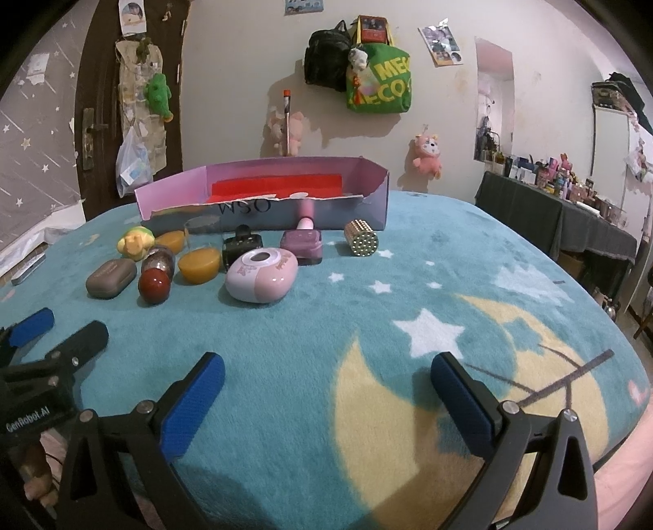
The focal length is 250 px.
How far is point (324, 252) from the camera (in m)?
0.225
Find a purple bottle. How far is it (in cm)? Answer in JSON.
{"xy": [304, 243], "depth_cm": 20.1}
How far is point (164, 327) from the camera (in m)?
0.135
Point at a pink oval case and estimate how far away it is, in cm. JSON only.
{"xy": [261, 275], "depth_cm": 14.9}
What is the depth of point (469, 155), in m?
1.169
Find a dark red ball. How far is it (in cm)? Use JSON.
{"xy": [155, 286], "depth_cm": 14.7}
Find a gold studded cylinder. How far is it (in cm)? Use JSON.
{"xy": [361, 238], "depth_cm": 21.1}
